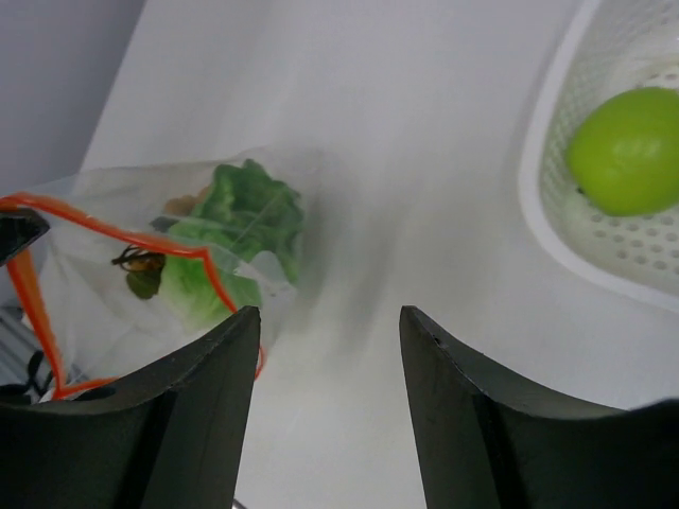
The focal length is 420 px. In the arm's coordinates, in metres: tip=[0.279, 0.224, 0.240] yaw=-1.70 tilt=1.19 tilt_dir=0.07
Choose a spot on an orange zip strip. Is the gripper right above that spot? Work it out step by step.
Orange zip strip: at (19, 267)
Spot straight below the gripper: (454, 346)
Error right in the picture ≈ -0.185 m
Error up in the picture ≈ 0.035 m
Picture right, in the arm's axes = (cos(yaw), sin(yaw)) = (cos(-1.70), sin(-1.70)) = (-0.129, -0.992)
Picture up, in the arm's axes = (-sin(yaw), cos(yaw)) = (0.992, -0.129)
Move = error right · picture right + error up · picture up = -0.185 · (-0.129, -0.992) + 0.035 · (0.992, -0.129) = (0.059, 0.179) m
Target = tip + move = (0.279, 0.224) + (0.059, 0.179) = (0.338, 0.403) m
Length of the move = √(0.059² + 0.179²) = 0.188 m
Lined up (within 0.02 m)? 0.188 ≥ 0.02, so no
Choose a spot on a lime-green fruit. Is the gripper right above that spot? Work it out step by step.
Lime-green fruit: at (623, 153)
Spot straight below the gripper: (454, 346)
Error right in the picture ≈ 0.125 m
Error up in the picture ≈ 0.107 m
Picture right, in the arm's axes = (cos(yaw), sin(yaw)) = (cos(-1.70), sin(-1.70)) = (-0.129, -0.992)
Picture up, in the arm's axes = (-sin(yaw), cos(yaw)) = (0.992, -0.129)
Move = error right · picture right + error up · picture up = 0.125 · (-0.129, -0.992) + 0.107 · (0.992, -0.129) = (0.090, -0.138) m
Target = tip + move = (0.279, 0.224) + (0.090, -0.138) = (0.369, 0.086) m
Length of the move = √(0.090² + (-0.138)²) = 0.165 m
Lined up (within 0.02 m)? 0.165 ≥ 0.02, so no
